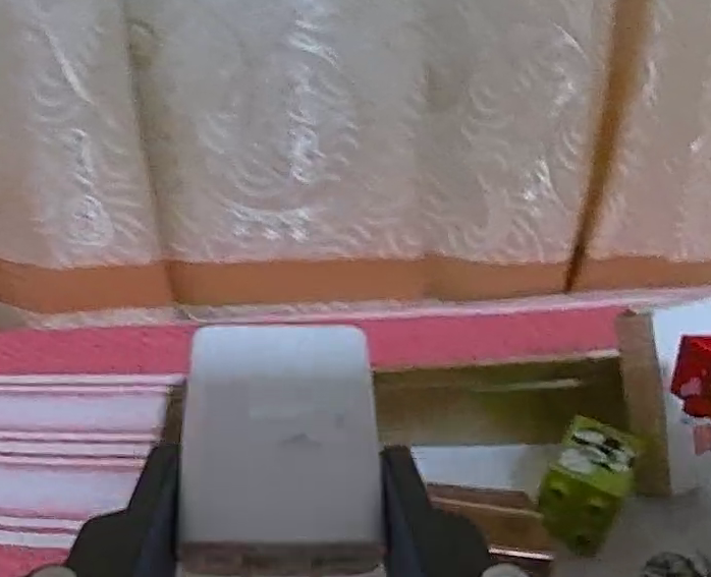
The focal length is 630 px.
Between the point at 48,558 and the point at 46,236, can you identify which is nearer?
the point at 48,558

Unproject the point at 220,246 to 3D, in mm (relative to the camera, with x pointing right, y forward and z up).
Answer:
(-78, 355, 24)

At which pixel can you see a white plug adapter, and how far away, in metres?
(276, 426), 0.110 metres

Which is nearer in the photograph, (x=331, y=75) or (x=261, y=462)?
(x=261, y=462)

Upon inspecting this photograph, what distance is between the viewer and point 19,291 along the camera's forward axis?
337mm

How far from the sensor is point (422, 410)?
0.248 m

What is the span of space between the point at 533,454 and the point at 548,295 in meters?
0.183

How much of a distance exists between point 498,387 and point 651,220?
238mm

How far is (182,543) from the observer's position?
0.096 m

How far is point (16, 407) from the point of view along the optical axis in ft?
0.889

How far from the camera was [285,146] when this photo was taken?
331 mm

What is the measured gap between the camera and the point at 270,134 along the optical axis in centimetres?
32.7

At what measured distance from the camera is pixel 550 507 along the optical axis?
0.695ft

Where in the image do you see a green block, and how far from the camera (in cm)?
(590, 477), 20.5 cm

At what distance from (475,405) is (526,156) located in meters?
0.186

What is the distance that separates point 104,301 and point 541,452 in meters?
0.253

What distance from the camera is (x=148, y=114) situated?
314 millimetres

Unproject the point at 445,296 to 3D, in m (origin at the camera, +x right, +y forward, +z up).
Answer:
(0.059, 0.407, -0.005)

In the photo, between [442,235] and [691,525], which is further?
[442,235]
